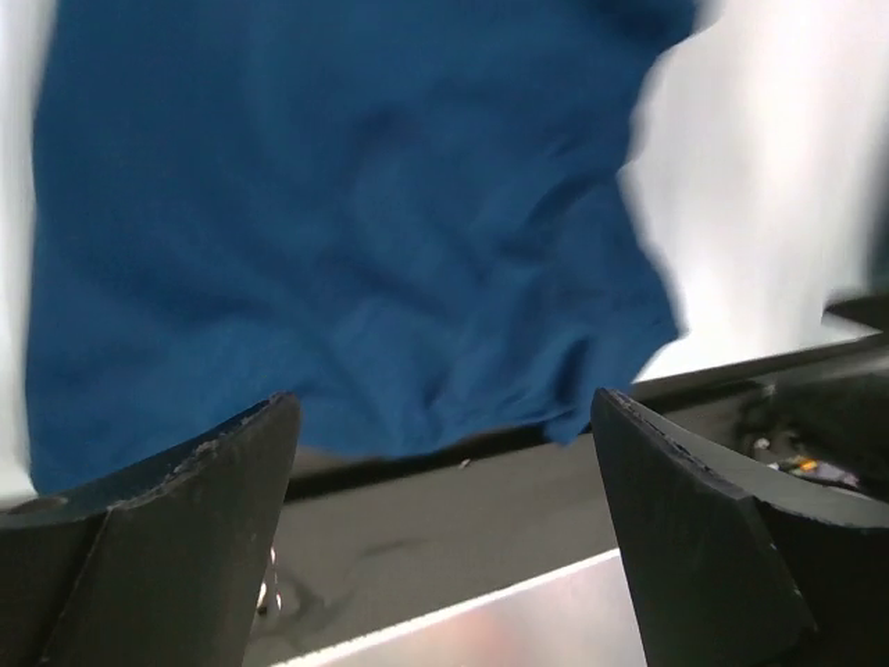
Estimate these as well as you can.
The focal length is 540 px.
fingertips → the blue t-shirt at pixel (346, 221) ... 16.9 centimeters
